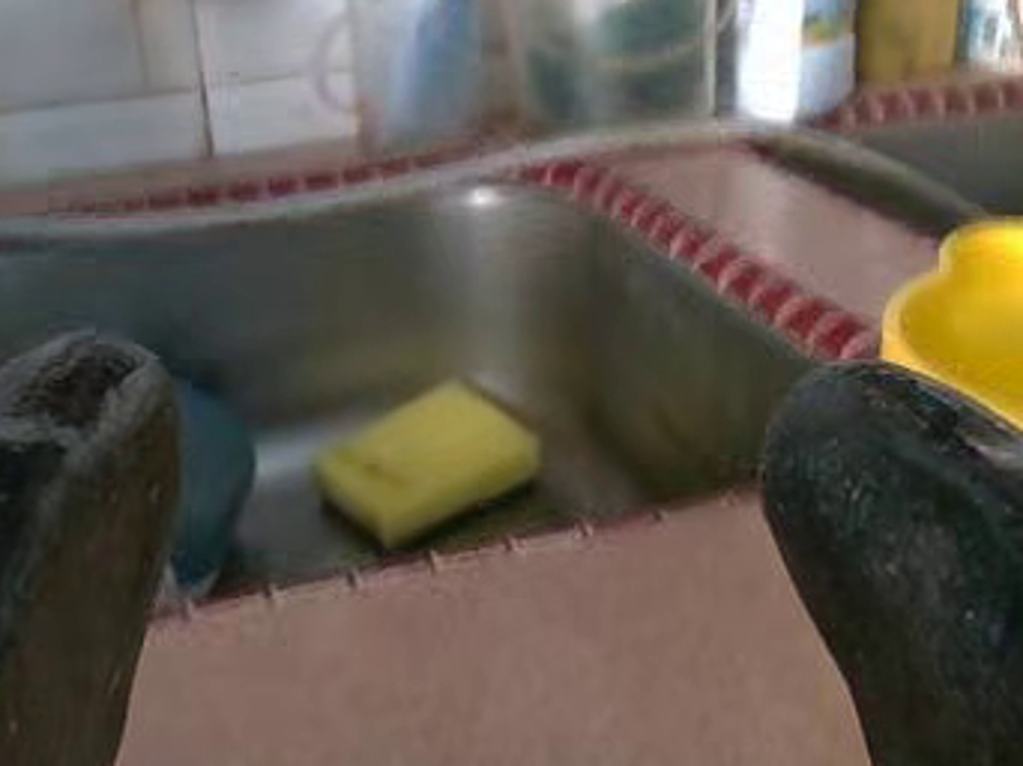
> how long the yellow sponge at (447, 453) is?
9.5 cm.
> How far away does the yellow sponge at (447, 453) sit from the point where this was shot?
58.1 cm.
